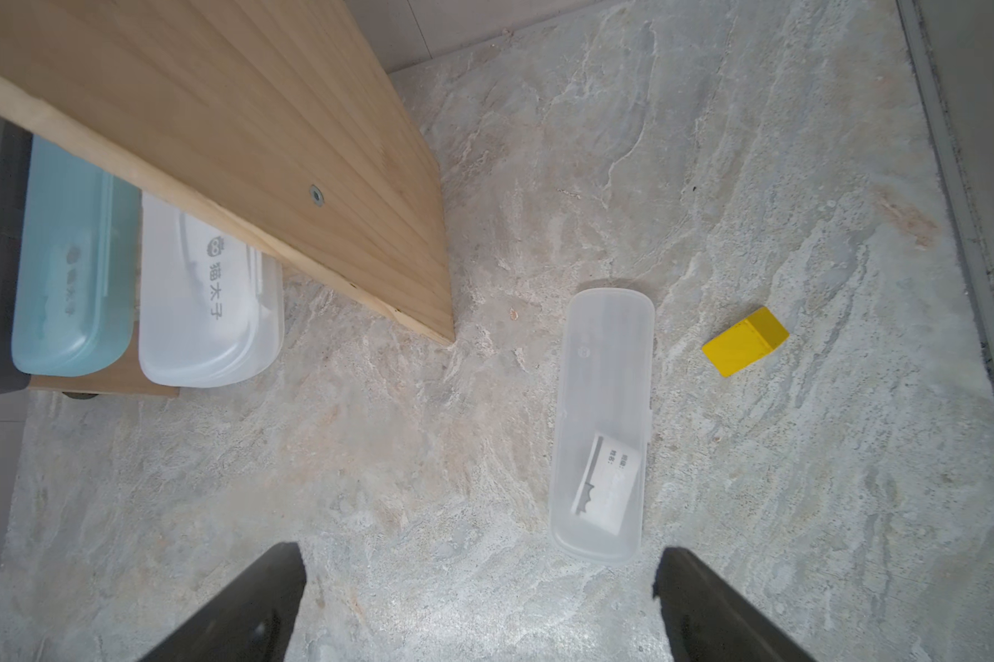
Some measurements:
The forward offset of the small yellow block from the gripper's fingertips along the gripper's pointing direction is 20 cm.
To line up with the small yellow block, the gripper must shift right.
